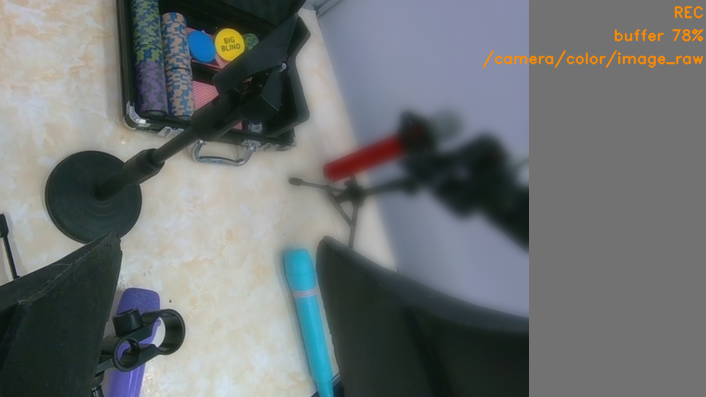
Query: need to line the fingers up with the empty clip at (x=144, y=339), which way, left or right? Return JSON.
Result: {"answer": "left"}
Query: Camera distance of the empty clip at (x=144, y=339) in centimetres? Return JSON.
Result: {"answer_cm": 21.8}
